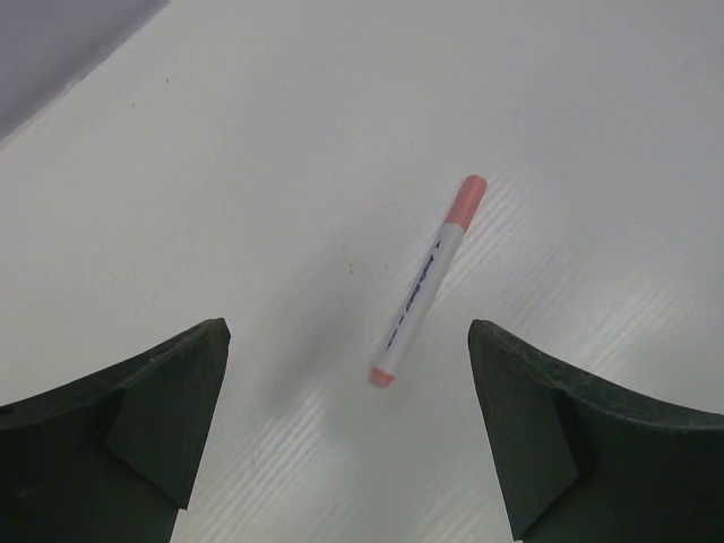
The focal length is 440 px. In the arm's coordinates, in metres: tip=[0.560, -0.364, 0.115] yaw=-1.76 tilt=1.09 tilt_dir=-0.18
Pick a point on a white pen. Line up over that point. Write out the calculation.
White pen: at (429, 284)
Going straight down, the gripper lands at: (357, 340)
Gap right in the image ≈ 0.038 m
Gap up in the image ≈ 0.030 m
Image right, in the arm's axes = (cos(yaw), sin(yaw)) = (cos(-1.76), sin(-1.76)) = (-0.188, -0.982)
Image up, in the arm's axes = (-sin(yaw), cos(yaw)) = (0.982, -0.188)
Move = gap right × image right + gap up × image up = 0.038 × (-0.188, -0.982) + 0.030 × (0.982, -0.188) = (0.022, -0.043) m
New position = tip + move = (0.560, -0.364) + (0.022, -0.043) = (0.582, -0.407) m
Length of the move = √(0.022² + (-0.043)²) = 0.048 m
Already lined up (within 0.02 m)? 0.048 ≥ 0.02, so no
